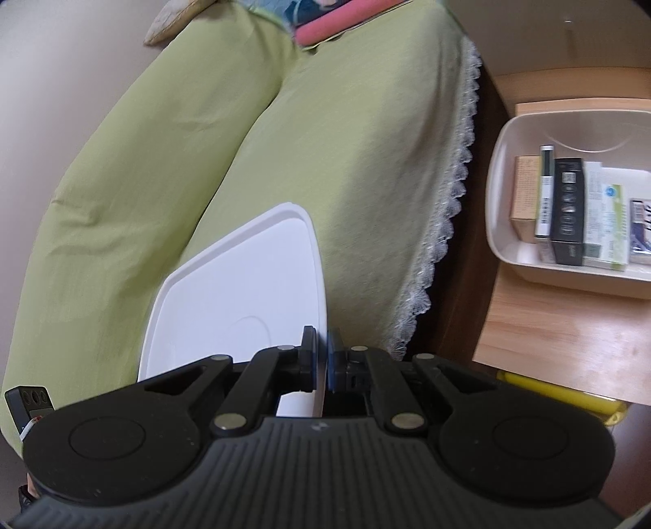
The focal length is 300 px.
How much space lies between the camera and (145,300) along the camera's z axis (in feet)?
2.55

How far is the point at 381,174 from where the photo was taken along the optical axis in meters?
0.47

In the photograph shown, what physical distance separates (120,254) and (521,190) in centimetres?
92.4

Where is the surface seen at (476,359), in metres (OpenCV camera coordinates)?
(0.232, 0.145, 0.389)

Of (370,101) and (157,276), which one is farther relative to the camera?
(157,276)

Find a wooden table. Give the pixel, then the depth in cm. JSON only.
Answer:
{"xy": [549, 326], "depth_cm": 32.4}

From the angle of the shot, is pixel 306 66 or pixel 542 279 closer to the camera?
pixel 542 279

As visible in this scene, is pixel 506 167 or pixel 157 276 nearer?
pixel 506 167

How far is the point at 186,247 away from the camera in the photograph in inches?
34.39

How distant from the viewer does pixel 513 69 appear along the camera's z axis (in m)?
0.40

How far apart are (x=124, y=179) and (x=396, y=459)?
91.1 cm

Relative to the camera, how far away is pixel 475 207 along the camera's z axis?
69.3 centimetres

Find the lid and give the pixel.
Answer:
(244, 293)

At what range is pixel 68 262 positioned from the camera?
0.64 metres

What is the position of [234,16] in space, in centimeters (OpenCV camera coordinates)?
(-30.3, -88.3, 80.4)

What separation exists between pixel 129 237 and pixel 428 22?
0.98m

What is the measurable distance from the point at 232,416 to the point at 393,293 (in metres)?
0.47

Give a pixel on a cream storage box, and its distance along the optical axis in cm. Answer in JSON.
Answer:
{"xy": [501, 171], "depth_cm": 35.9}

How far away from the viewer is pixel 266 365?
0.09m

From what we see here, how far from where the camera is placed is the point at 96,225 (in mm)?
689
